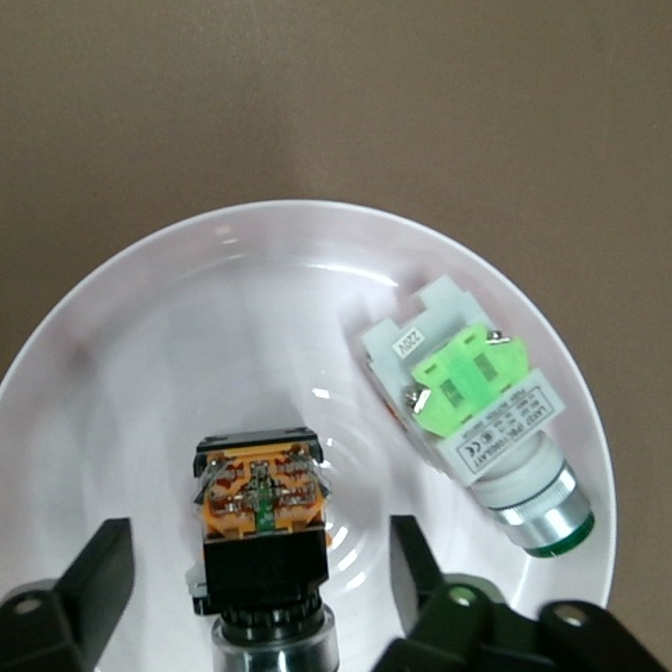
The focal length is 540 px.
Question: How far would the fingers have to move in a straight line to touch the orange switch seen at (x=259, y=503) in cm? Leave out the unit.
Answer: 2.7

